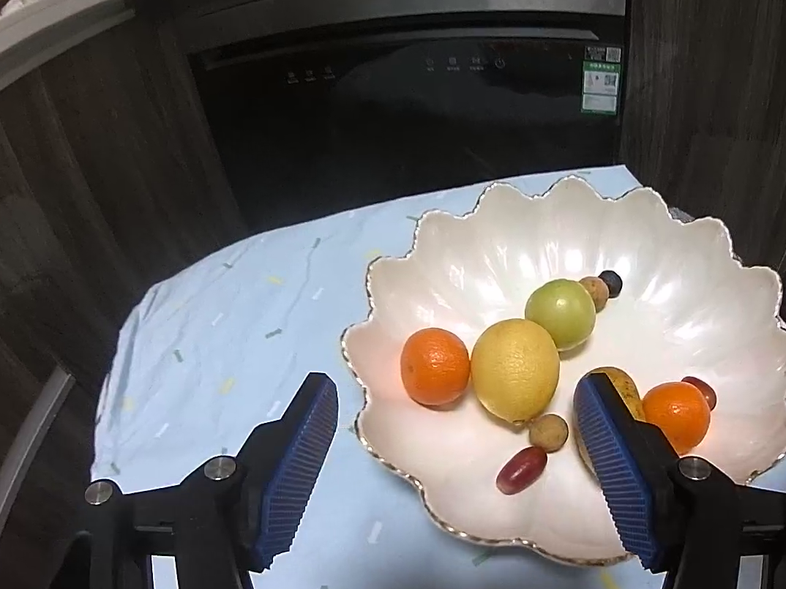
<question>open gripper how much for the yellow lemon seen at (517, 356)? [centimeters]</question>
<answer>approx. 5.1 cm</answer>
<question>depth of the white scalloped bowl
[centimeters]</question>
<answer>approx. 29.9 cm</answer>
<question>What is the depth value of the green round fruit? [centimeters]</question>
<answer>approx. 27.8 cm</answer>
